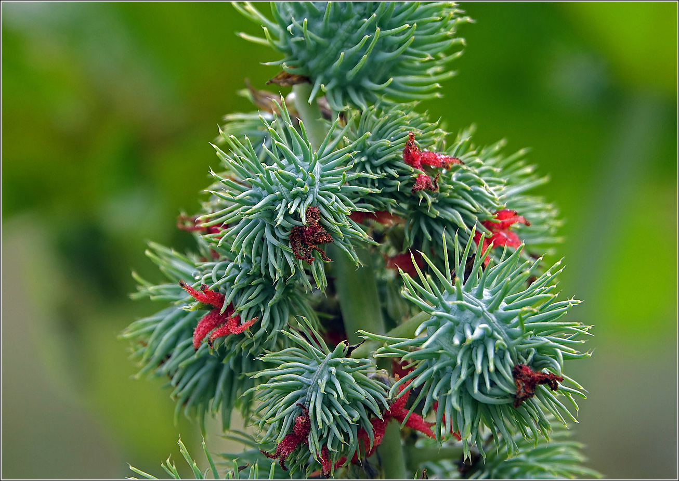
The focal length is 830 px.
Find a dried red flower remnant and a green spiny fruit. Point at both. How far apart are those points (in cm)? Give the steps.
Dried red flower remnant: pixel (215, 316), depth ≈ 10.8 cm
Green spiny fruit: pixel (488, 348), depth ≈ 9.7 cm
Difference across the image ≈ 3.4 cm
Depth difference = 10.8 - 9.7 = 1.1 cm
Distance = √(difference across the image² + depth difference²) = √(3.4² + 1.1²) = 3.6 cm
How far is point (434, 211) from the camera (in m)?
0.109
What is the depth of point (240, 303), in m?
0.105
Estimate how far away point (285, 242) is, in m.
0.102
